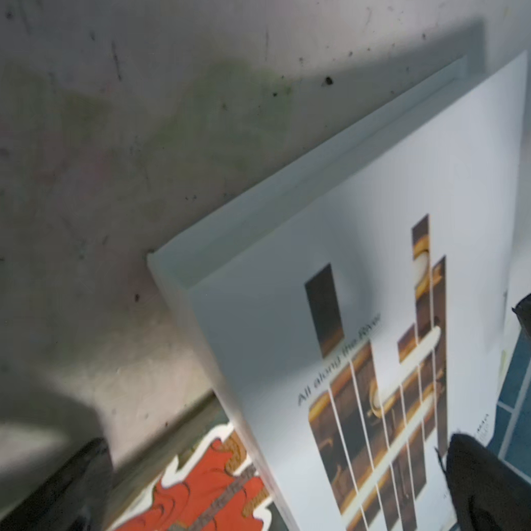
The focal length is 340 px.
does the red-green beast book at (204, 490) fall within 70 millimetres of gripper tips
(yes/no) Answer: yes
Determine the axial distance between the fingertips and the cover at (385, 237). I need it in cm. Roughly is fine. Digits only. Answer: 3
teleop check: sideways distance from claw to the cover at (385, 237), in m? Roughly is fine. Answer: right by 0.03
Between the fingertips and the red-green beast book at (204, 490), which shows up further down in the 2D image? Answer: the red-green beast book at (204, 490)
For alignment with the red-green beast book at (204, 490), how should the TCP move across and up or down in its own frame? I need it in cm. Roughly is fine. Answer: left by 3, then down by 4
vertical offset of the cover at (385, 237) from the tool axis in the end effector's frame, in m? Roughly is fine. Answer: up by 0.04
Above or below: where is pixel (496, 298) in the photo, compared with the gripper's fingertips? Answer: above
